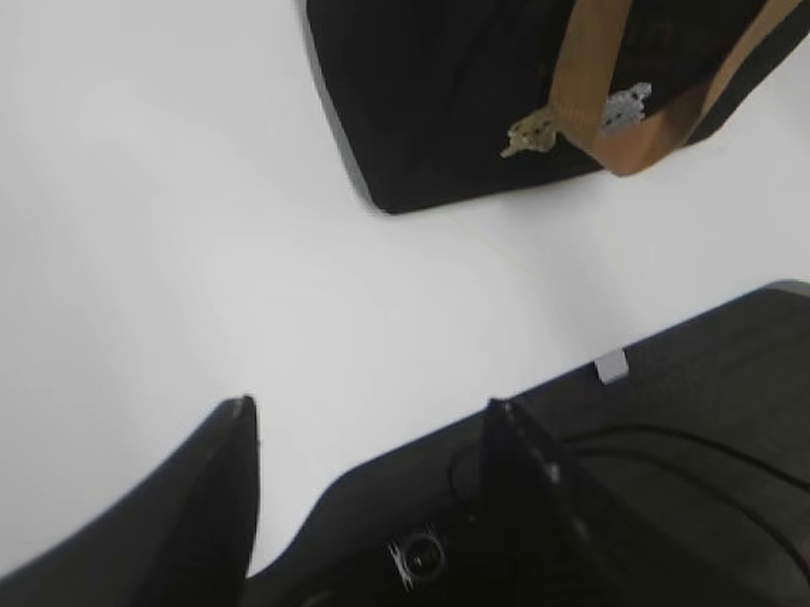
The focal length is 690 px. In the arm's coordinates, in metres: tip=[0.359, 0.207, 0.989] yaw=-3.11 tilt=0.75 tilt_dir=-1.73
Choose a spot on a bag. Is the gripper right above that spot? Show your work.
Bag: pixel (490, 68)
Where the gripper would land: (280, 508)
Error right in the picture ≈ 0.069 m
Error up in the picture ≈ 0.171 m
Picture right, in the arm's axes = (cos(yaw), sin(yaw)) = (cos(-3.11), sin(-3.11)) = (-1.000, -0.032)
Picture up, in the arm's axes = (-sin(yaw), cos(yaw)) = (0.032, -1.000)
Move = error right * picture right + error up * picture up = 0.069 * (-1.000, -0.032) + 0.171 * (0.032, -1.000) = (-0.064, -0.173) m
Target = tip + move = (0.359, 0.207) + (-0.064, -0.173) = (0.295, 0.034) m
Distance to move = sqrt((-0.064)^2 + (-0.173)^2) = 0.184 m
Lined up (within 0.02 m)? 0.184 >= 0.02, so no
